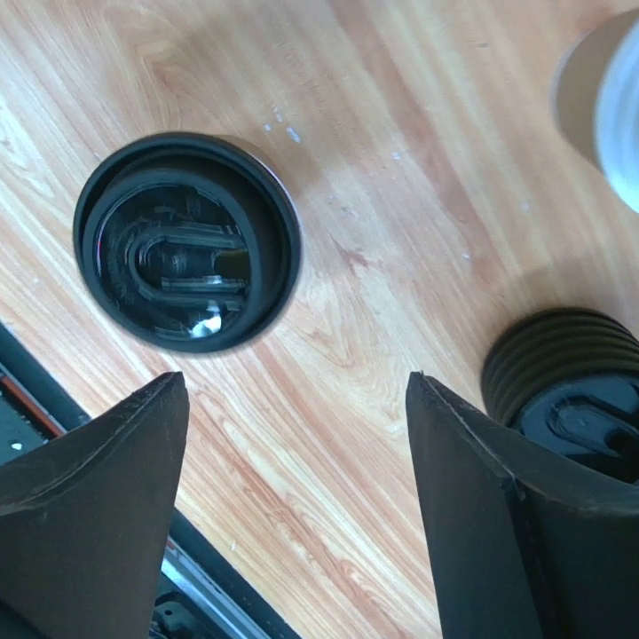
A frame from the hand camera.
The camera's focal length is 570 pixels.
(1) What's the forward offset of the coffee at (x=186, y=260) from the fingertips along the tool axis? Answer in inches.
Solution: about 2.7 inches
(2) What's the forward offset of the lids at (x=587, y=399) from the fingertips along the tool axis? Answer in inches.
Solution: about 2.7 inches
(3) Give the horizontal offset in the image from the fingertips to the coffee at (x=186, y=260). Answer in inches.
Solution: 1.6 inches left
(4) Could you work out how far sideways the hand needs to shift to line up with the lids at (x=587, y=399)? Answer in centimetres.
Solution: 14.7 centimetres right
